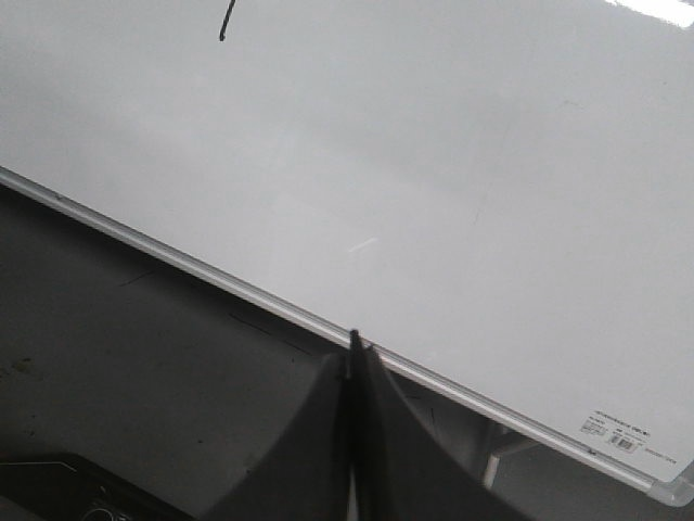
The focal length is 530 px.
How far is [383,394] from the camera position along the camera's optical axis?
0.093 metres

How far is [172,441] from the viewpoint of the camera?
1059 millimetres

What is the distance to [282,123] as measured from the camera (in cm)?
41.0

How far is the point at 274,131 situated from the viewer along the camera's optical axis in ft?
1.360

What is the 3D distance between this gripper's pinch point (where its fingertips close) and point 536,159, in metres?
0.295

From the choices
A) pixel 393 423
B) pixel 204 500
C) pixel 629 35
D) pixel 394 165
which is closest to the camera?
pixel 393 423

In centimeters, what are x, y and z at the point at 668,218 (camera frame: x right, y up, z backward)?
(21.5, 1.9, -35.7)

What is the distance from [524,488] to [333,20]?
0.971 metres

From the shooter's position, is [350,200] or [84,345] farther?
[84,345]

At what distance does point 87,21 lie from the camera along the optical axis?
42.1cm

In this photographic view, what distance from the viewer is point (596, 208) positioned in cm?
36.8

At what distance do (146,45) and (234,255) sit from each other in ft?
0.601

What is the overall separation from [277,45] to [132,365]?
3.015ft

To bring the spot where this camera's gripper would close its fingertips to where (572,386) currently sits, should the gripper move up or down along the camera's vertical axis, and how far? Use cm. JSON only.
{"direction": "down", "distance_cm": 8.0}

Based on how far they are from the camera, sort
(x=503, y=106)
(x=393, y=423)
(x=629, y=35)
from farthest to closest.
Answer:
(x=503, y=106), (x=629, y=35), (x=393, y=423)

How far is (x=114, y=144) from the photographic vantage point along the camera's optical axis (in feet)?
1.521

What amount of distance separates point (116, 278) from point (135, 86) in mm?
860

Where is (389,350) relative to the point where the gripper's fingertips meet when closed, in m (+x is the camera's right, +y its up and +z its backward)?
(0.038, -0.058, -0.357)

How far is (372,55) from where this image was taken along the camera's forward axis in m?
0.369

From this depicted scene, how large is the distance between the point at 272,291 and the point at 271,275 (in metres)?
0.017

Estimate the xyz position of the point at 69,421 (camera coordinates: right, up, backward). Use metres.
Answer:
(-0.536, -0.339, -1.054)

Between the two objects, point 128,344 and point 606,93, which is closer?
point 606,93

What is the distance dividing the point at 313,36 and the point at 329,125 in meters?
0.062

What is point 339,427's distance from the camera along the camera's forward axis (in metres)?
0.084

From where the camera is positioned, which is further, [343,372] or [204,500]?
[204,500]

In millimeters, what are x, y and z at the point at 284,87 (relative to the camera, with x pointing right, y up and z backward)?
(-44, 119, -397)

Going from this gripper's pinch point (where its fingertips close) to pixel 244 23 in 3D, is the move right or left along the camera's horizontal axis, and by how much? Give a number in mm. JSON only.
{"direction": "left", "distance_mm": 74}
